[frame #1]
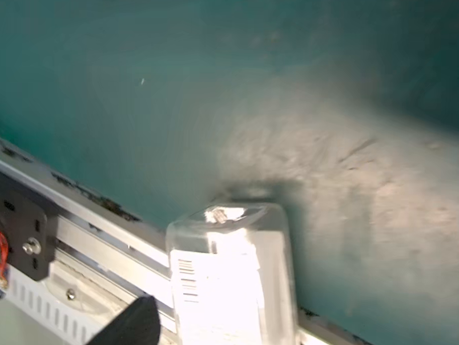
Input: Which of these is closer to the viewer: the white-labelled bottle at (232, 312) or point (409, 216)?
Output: Point (409, 216) is closest.
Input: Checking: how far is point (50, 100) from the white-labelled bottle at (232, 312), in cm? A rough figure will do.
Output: Around 21 cm, point to point.
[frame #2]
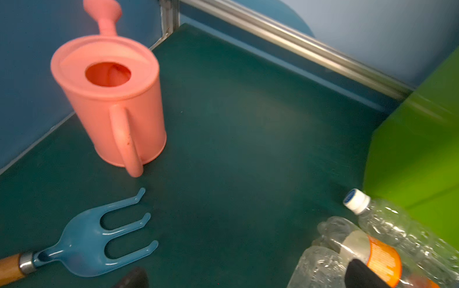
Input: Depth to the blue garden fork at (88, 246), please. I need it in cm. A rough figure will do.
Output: It's roughly 21 cm from the lens.
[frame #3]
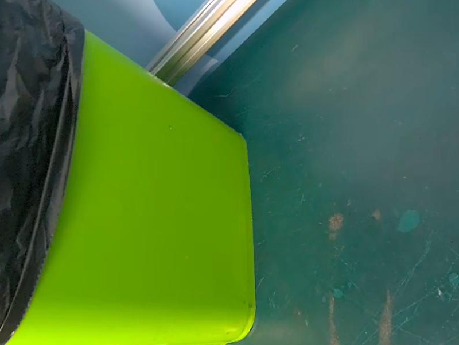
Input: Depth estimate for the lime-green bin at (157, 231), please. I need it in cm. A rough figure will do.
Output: Its depth is about 33 cm.
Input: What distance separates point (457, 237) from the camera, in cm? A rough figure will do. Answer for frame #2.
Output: I'd estimate 24 cm.
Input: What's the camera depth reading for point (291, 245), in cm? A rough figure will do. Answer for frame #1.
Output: I'd say 22 cm.
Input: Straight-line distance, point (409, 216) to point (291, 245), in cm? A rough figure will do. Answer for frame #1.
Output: It comes to 8 cm.
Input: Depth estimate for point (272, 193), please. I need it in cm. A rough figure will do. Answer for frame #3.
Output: Close to 42 cm.
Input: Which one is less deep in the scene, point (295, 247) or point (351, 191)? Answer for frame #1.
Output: The nearer one is point (351, 191).
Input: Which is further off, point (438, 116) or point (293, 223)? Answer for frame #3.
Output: Point (293, 223) is further away.
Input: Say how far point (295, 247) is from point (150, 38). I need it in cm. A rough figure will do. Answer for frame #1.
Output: Looks like 16 cm.
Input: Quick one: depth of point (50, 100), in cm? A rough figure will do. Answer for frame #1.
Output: It's about 30 cm away.
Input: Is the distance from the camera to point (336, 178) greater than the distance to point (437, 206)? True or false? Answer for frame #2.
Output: true
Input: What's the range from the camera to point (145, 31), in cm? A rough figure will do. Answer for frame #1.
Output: That's 24 cm.
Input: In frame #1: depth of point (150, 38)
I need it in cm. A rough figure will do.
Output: About 24 cm from the camera.
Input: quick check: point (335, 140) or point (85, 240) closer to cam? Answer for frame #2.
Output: That would be point (85, 240).
